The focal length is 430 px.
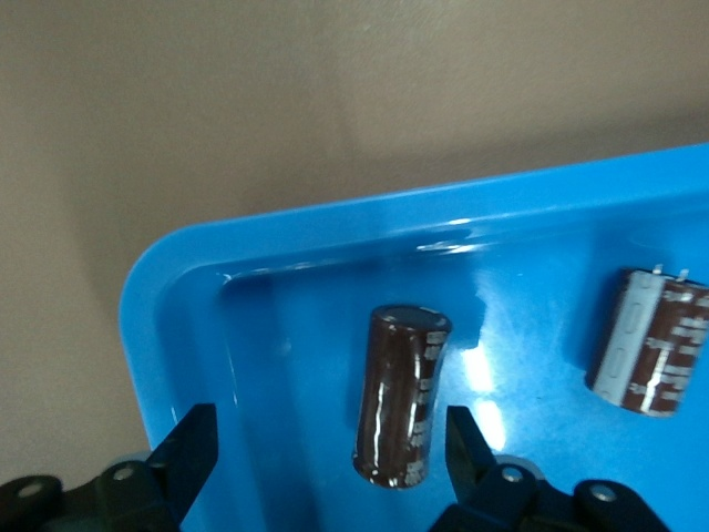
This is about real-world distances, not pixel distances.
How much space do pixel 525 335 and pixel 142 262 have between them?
14.2 cm

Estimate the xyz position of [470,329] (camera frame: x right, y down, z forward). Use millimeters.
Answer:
(44, 23, 169)

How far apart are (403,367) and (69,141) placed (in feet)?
0.51

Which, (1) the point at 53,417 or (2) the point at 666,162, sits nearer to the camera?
(2) the point at 666,162

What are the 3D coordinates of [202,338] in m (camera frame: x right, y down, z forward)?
(-0.061, 0.027, 0.168)

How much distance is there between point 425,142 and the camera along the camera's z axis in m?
0.16

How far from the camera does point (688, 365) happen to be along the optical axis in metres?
0.14

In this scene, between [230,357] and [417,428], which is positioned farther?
[230,357]

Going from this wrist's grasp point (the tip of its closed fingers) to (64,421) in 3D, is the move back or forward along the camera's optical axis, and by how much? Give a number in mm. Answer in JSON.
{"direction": "forward", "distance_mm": 27}

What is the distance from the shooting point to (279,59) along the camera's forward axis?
15.7 cm

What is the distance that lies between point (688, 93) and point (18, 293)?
0.893ft

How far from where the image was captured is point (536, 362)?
170 millimetres

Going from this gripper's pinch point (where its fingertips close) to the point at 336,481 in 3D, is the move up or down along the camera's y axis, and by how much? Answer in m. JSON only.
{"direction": "down", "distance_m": 0.029}

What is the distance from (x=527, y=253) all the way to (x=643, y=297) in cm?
4.0

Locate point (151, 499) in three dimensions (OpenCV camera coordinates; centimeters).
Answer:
(-4.4, 4.9, 9.1)

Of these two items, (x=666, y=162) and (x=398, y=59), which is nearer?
(x=666, y=162)

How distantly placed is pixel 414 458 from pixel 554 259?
90mm

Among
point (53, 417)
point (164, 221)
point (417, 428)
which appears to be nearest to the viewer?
point (417, 428)

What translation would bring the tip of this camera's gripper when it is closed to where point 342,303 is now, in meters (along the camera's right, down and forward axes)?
(0.004, -0.050, 0.005)

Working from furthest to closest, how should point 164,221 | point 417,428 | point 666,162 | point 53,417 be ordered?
point 53,417
point 164,221
point 417,428
point 666,162

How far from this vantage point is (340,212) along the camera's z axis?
0.436 ft

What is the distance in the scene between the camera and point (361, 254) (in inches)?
6.18

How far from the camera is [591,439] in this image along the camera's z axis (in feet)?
0.57

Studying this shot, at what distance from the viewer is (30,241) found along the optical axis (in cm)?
17.6

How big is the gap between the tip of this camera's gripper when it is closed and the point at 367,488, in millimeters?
40

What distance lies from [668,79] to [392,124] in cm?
9.8

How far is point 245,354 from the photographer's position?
17.5 cm
